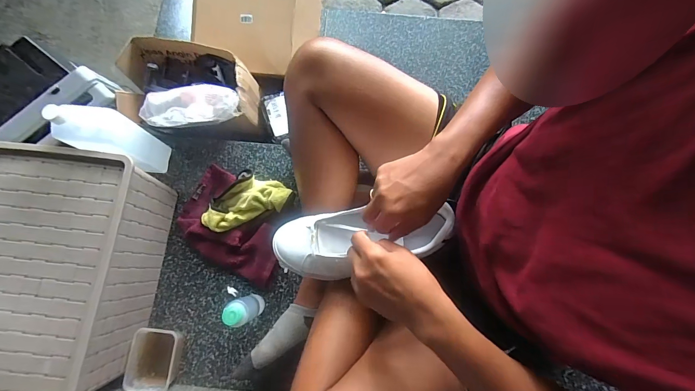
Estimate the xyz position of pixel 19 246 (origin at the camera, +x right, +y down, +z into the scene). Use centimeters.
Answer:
(-51.9, 8.0, 51.3)

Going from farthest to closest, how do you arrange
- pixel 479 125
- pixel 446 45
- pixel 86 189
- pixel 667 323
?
pixel 446 45 → pixel 86 189 → pixel 479 125 → pixel 667 323

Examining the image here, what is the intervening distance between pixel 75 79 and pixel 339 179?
22.56 inches

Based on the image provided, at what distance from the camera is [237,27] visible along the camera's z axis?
82.6 centimetres

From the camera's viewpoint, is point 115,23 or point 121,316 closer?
point 121,316

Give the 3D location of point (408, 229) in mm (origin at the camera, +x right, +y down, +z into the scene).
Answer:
(82, 45, 438)

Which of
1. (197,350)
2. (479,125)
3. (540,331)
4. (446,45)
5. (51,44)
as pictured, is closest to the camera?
(540,331)

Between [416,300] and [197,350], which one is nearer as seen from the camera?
[416,300]

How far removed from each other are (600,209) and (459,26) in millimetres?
893

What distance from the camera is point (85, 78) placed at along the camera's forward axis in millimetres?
657

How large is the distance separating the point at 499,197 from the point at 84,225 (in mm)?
617

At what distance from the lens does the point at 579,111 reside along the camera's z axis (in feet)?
0.90

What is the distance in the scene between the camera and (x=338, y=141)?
1.837 feet

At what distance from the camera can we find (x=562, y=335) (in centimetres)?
28.9

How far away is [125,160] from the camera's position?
530 mm

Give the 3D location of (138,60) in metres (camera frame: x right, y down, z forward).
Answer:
(-0.503, -0.325, 0.778)

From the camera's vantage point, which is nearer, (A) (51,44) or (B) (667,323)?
(B) (667,323)

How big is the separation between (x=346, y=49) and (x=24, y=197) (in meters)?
0.58

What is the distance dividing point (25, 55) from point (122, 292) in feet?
1.66

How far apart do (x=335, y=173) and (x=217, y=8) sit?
578 millimetres

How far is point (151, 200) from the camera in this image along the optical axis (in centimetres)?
60.1

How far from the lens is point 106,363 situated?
0.53 meters

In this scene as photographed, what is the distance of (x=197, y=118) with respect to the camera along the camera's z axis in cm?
60.5
